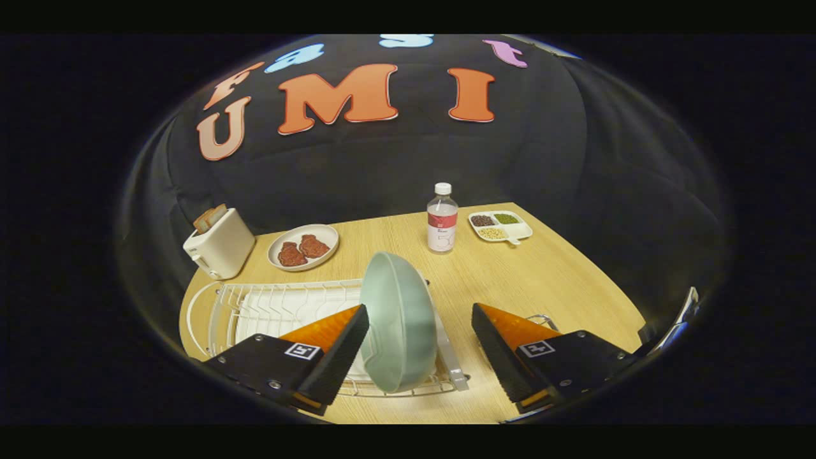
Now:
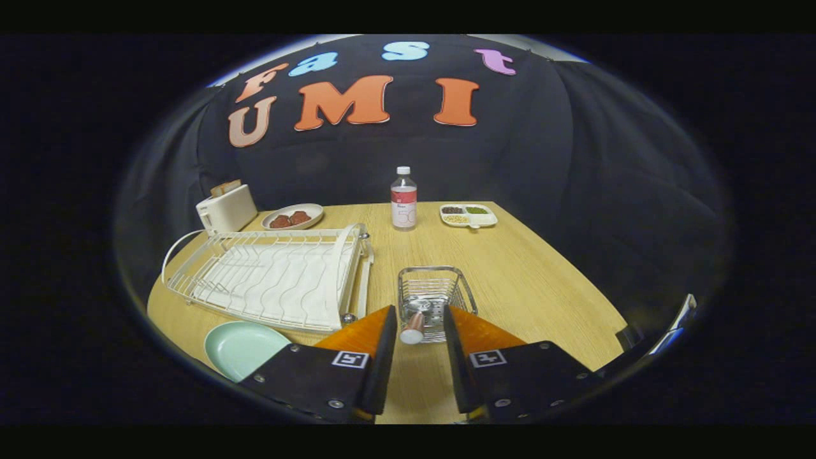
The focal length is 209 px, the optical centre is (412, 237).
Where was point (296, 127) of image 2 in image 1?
[280, 131]
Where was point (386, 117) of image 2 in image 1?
[394, 113]
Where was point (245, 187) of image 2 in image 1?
[232, 212]
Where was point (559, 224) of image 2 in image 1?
[571, 216]
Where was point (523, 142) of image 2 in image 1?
[540, 137]
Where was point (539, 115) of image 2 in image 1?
[555, 108]
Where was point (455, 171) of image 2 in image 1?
[474, 172]
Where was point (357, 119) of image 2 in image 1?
[357, 116]
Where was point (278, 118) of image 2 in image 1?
[256, 121]
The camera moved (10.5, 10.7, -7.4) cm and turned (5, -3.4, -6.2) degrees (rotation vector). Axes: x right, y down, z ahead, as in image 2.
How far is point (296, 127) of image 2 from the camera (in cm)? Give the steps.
In image 1: (280, 131)
Lens distortion: too large to triangulate
Depth ≈ 55.4 cm
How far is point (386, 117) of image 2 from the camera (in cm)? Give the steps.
In image 1: (394, 113)
Lens distortion: too large to triangulate
Depth ≈ 57.9 cm
